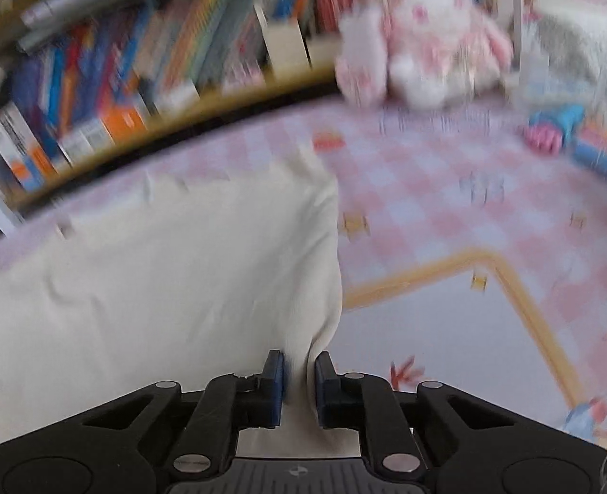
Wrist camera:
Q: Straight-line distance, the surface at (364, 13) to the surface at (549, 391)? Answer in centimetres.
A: 43.5cm
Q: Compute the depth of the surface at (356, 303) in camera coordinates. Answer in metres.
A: 0.247m
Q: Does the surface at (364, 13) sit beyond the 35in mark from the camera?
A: no
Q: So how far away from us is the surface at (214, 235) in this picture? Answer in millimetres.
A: 328mm
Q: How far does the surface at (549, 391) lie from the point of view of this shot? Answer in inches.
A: 6.7in
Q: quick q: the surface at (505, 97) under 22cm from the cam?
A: no
